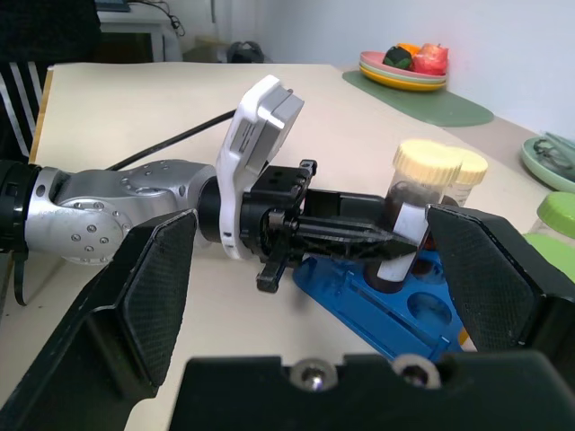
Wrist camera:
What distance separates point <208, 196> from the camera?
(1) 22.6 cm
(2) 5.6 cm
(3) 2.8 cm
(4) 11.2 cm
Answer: (1)
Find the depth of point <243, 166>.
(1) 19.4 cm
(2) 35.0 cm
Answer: (1)
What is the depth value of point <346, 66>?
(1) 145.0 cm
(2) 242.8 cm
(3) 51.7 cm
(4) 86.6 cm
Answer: (4)
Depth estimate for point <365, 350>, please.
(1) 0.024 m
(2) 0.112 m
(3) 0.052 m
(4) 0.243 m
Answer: (4)
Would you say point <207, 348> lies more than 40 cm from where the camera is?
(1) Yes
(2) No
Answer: (2)
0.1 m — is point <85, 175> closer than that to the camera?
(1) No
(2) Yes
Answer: (1)
